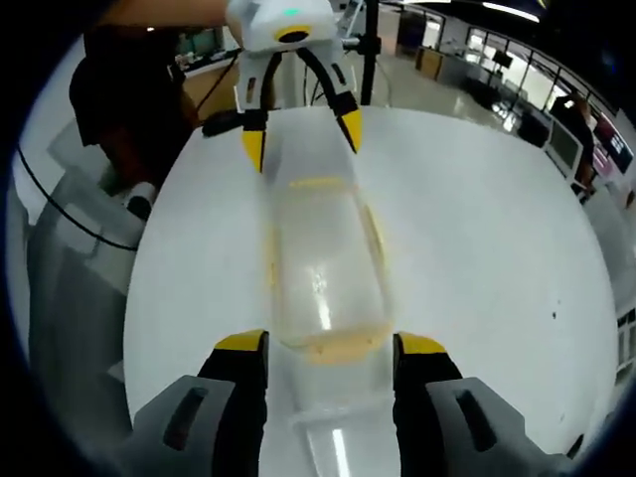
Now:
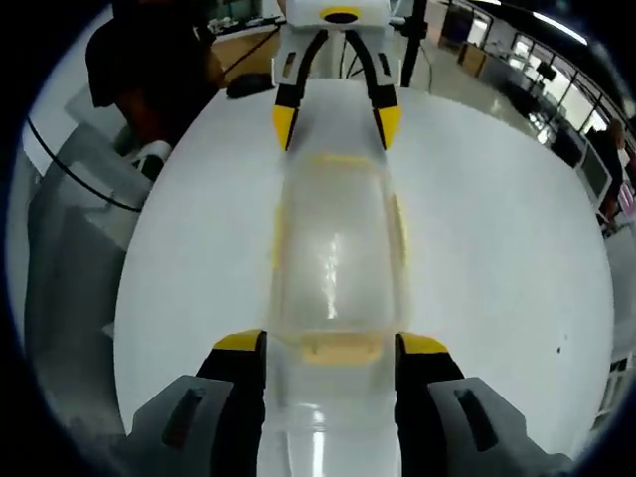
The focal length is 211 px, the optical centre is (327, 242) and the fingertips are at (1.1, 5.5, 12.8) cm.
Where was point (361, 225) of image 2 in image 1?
[342, 237]
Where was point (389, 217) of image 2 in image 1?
[365, 226]
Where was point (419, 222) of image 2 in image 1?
[395, 228]
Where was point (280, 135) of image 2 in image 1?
[254, 162]
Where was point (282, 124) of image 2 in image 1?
[254, 150]
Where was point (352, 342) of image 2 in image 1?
[350, 339]
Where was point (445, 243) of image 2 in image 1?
[420, 242]
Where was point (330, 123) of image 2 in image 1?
[302, 150]
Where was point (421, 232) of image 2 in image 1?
[397, 235]
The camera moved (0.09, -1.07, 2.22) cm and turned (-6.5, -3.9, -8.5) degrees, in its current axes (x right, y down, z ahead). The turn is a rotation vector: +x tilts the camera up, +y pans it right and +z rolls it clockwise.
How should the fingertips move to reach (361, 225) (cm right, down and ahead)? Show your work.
In image 1: (342, 237)
Lens distortion: too large to triangulate
Depth ~ 19.0 cm
Right of the camera = (x - centre x) * depth / focal length = (361 - 327) * 19.0 / 211 = 3.1 cm
Down from the camera = (y - centre y) * depth / focal length = (225 - 242) * 19.0 / 211 = -1.5 cm
From the fingertips = (right, down, depth) - fingertips = (3.1, -1.5, 19.0) - (1.1, 5.5, 12.8) = (2.0, -7.0, 6.2) cm
Would the fingertips close on that exact spot? no
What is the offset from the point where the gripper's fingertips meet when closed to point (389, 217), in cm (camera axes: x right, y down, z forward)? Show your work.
In image 1: (365, 226)
Lens distortion: small
With the camera's turn undone = (365, 226) rotated by (6.5, 3.9, 8.5) degrees = (384, 208)
Disparity in y = 208 - 217 = -9 px, too small to triangulate
Depth ~ 19.3 cm
Right of the camera ~ 5.9 cm
Down from the camera ~ -2.4 cm
From the fingertips = (right, down, depth) - fingertips = (5.9, -2.4, 19.3) - (1.1, 5.5, 12.8) = (4.8, -7.9, 6.5) cm
Would the fingertips close on that exact spot? no
